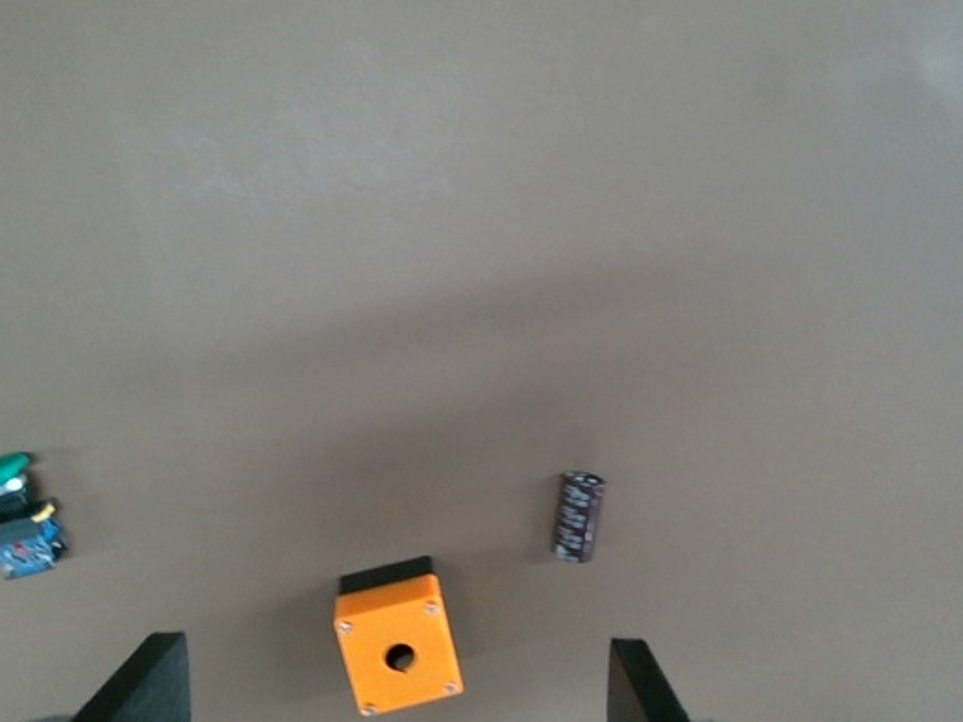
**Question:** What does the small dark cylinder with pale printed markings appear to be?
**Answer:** It appears to be an electrolytic capacitor.

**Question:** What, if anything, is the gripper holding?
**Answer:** Nothing; the gripper is empty

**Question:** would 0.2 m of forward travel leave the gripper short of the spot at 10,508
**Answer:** yes

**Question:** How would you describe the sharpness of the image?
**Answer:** Slightly soft and grainy

